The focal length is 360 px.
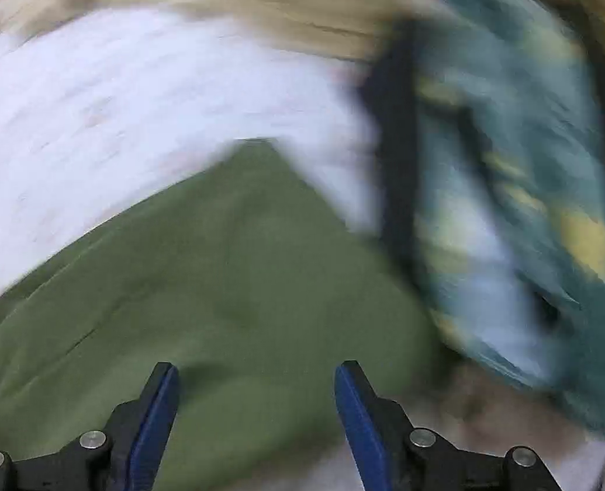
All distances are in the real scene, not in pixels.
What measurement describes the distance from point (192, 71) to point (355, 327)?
0.349 meters

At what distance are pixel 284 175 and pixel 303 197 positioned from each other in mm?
27

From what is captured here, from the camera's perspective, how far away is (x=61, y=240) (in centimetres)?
28.4

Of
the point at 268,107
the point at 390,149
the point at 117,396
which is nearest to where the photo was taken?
the point at 117,396

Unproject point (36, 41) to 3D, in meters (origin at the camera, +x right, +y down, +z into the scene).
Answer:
(-0.586, -0.502, 0.561)

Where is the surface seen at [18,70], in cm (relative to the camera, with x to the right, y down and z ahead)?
(-55.1, -38.0, 49.4)

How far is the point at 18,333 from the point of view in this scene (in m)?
0.235

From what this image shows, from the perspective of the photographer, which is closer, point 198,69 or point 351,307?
point 351,307

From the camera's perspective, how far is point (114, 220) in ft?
0.921

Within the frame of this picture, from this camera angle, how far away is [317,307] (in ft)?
0.747

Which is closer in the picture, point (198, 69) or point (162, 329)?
point (162, 329)

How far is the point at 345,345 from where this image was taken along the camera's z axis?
0.688 ft

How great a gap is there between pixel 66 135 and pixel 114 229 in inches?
7.54

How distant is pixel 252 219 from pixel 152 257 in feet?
0.272

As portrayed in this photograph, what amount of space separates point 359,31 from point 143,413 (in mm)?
403

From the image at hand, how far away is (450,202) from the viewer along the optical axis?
7.20 inches

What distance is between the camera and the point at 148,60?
40.9 cm

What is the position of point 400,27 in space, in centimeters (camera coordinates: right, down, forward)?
(9.9, -20.9, 28.9)

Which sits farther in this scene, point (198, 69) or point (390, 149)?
point (198, 69)

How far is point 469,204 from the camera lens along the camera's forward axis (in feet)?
0.578

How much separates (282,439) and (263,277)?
0.359ft

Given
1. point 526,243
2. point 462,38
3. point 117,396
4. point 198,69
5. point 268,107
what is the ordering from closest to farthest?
point 526,243 → point 462,38 → point 117,396 → point 268,107 → point 198,69

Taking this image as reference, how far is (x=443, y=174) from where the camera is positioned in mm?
190
